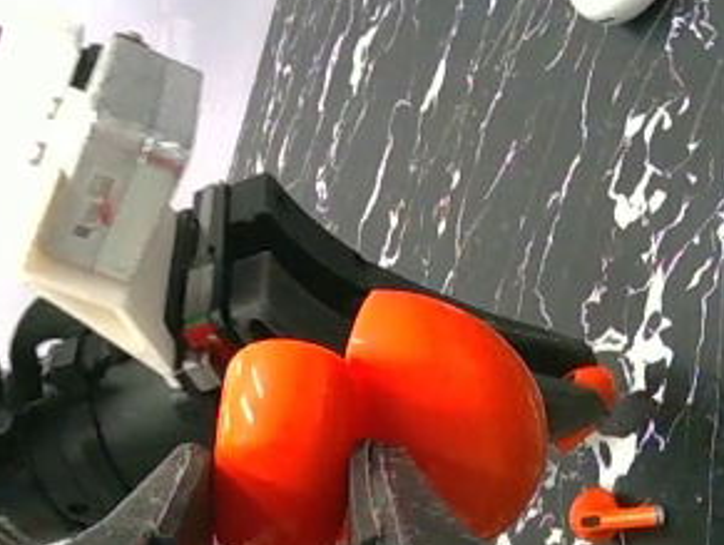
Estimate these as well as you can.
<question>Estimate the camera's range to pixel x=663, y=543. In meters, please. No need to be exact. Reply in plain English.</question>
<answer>Pixel x=663, y=543 has a depth from the camera of 0.27 meters.</answer>
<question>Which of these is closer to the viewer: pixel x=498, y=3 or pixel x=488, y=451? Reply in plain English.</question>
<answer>Of pixel x=498, y=3 and pixel x=488, y=451, the camera is closer to pixel x=488, y=451.</answer>
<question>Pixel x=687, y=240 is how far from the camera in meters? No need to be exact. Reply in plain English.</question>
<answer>The depth at pixel x=687, y=240 is 0.30 meters.</answer>
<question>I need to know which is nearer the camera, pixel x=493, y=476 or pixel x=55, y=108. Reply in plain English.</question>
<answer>When pixel x=493, y=476 and pixel x=55, y=108 are compared by distance to the camera, the closer is pixel x=493, y=476.</answer>
